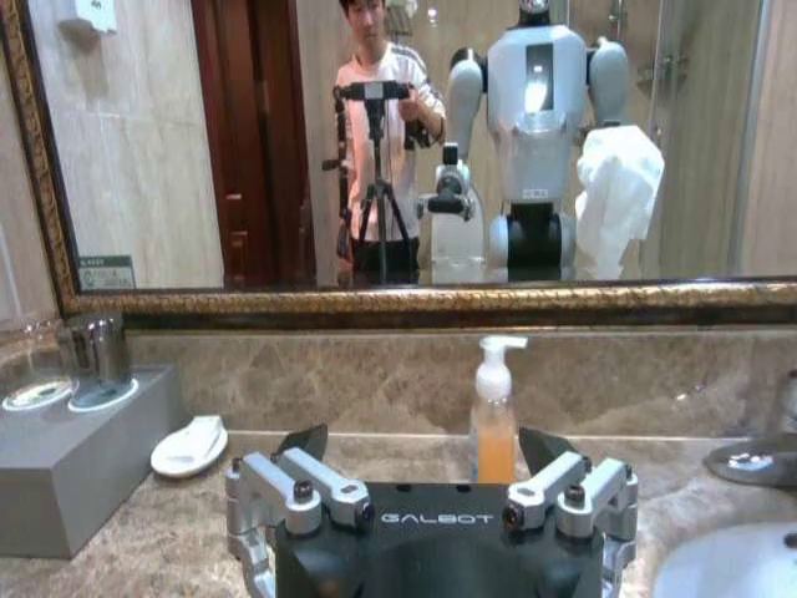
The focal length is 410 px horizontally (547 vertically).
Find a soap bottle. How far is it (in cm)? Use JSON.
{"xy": [493, 424], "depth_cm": 46.3}
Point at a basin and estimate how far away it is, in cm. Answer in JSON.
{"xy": [749, 561], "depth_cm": 42.1}
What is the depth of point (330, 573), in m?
0.106
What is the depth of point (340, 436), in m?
0.608
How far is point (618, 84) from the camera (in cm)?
111.3
